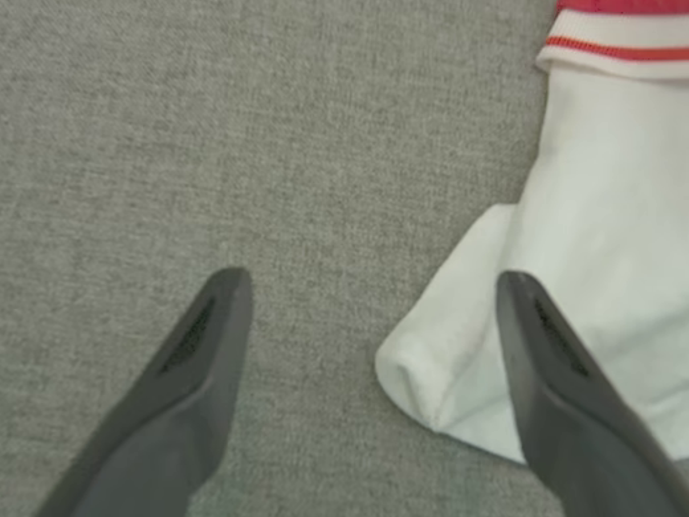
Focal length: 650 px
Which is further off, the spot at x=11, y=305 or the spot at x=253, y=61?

the spot at x=253, y=61

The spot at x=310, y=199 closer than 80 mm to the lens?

no

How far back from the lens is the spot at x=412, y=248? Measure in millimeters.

147 mm

